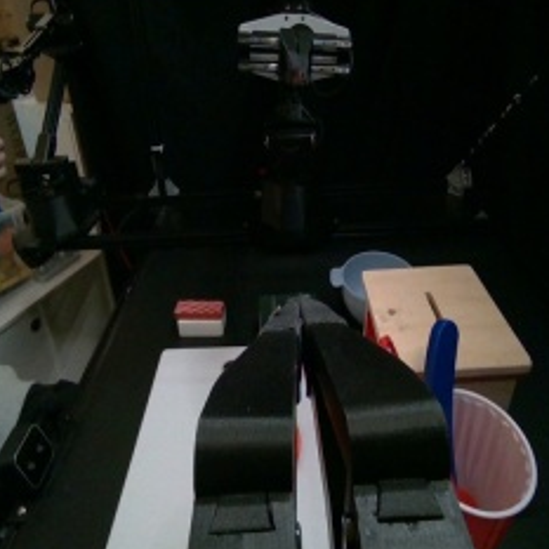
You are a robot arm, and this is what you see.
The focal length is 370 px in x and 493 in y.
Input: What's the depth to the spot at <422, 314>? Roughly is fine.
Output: It's about 43 cm away.
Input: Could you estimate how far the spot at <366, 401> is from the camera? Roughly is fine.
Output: Close to 8 cm.
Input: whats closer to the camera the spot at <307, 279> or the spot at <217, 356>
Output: It looks like the spot at <217, 356> is nearer.
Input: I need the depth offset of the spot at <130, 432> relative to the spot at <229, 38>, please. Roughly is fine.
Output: Roughly -36 cm.
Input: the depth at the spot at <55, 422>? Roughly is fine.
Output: Estimated at 47 cm.
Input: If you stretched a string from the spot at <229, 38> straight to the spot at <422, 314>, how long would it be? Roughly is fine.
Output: approx 64 cm
